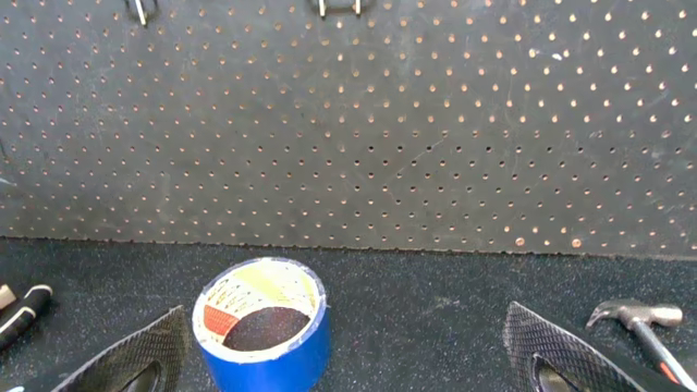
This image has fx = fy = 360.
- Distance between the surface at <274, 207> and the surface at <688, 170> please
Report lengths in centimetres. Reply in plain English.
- The surface at <688, 170> lies at a distance from the surface at <274, 207> of about 36.2 centimetres.
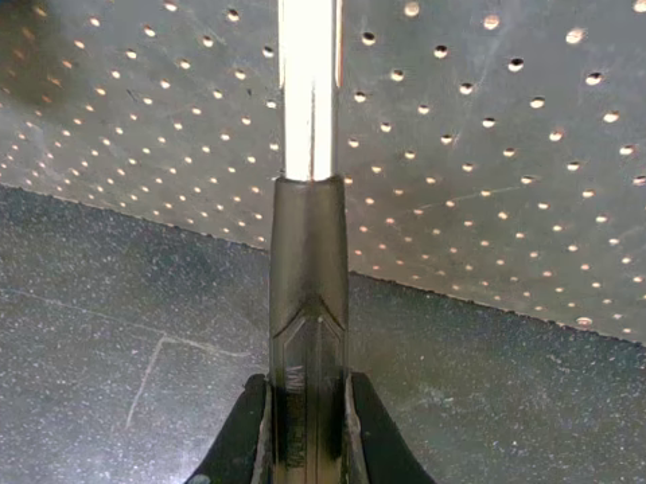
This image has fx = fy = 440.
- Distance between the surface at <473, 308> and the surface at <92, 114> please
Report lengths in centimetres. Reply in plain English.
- The surface at <92, 114> lies at a distance from the surface at <473, 308> of about 25.4 centimetres.
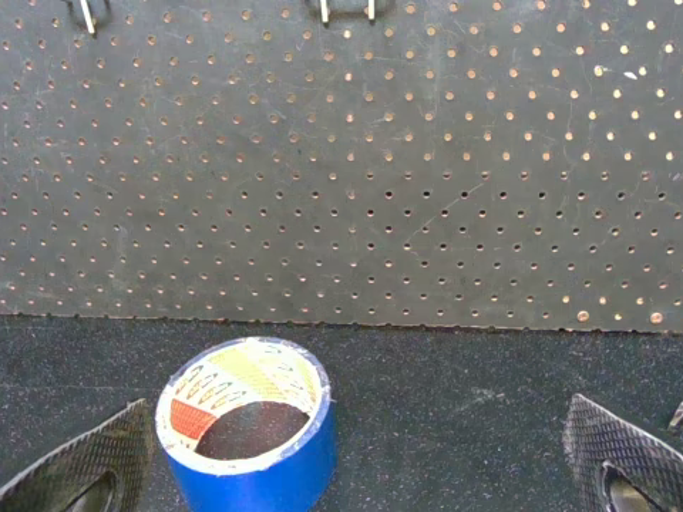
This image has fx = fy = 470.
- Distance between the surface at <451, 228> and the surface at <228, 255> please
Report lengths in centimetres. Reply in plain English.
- The surface at <228, 255> lies at a distance from the surface at <451, 228> of about 16.6 centimetres.
